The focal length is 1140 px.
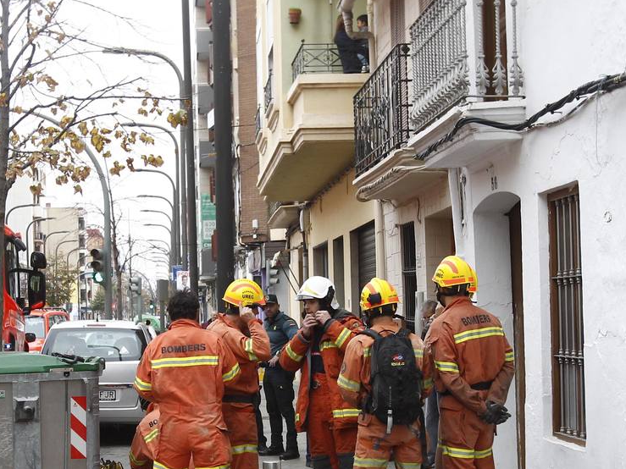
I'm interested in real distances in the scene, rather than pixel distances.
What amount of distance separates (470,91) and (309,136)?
18.4 ft

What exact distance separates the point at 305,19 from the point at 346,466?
10214 mm

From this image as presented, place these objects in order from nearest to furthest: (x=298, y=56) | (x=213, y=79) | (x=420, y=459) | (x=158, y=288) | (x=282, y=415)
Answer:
(x=420, y=459), (x=213, y=79), (x=282, y=415), (x=298, y=56), (x=158, y=288)

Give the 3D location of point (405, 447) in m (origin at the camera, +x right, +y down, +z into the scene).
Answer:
(0.55, 1.28, 6.84)

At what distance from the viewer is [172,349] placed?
22.8 feet

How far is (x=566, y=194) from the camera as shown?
311 inches

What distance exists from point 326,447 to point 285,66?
365 inches

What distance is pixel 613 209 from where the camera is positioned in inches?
269

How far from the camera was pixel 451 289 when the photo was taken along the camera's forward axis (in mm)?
7331

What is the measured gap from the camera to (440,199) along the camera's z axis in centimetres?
1160

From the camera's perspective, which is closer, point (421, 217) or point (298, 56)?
point (421, 217)

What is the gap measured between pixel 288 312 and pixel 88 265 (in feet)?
23.8

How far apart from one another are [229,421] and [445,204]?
4.52 meters

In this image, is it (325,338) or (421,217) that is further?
(421,217)

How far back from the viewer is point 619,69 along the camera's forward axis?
6802 mm

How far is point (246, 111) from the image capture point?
2771 cm

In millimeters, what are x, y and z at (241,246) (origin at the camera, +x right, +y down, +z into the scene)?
(-2009, 347, 32085)

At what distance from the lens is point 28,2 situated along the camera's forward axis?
10654 millimetres

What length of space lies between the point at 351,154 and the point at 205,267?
26.1 m

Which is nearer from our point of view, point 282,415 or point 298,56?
point 282,415

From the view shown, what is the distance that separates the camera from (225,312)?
7816 mm

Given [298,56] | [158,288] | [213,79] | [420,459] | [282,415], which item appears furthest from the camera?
[158,288]

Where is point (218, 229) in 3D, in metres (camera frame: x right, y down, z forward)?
(-0.78, -0.04, 9.35)
